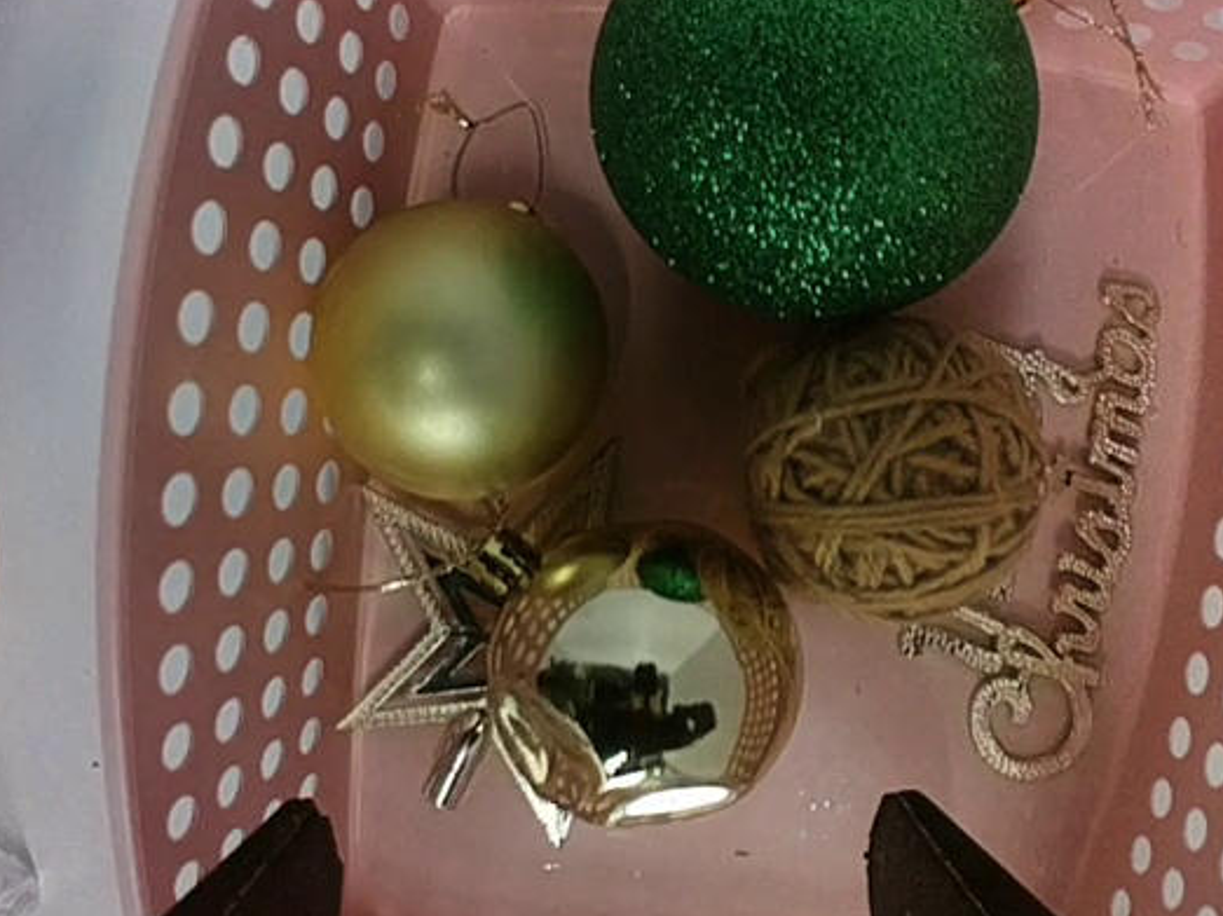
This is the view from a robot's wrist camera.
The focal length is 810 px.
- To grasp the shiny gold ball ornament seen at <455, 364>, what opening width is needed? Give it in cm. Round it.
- roughly 5 cm
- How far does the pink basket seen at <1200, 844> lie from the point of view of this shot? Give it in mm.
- About 119 mm from the camera.
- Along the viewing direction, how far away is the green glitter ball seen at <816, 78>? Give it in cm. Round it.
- The green glitter ball seen at <816, 78> sits about 10 cm away.
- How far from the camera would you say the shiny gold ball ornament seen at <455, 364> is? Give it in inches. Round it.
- Approximately 5 in.
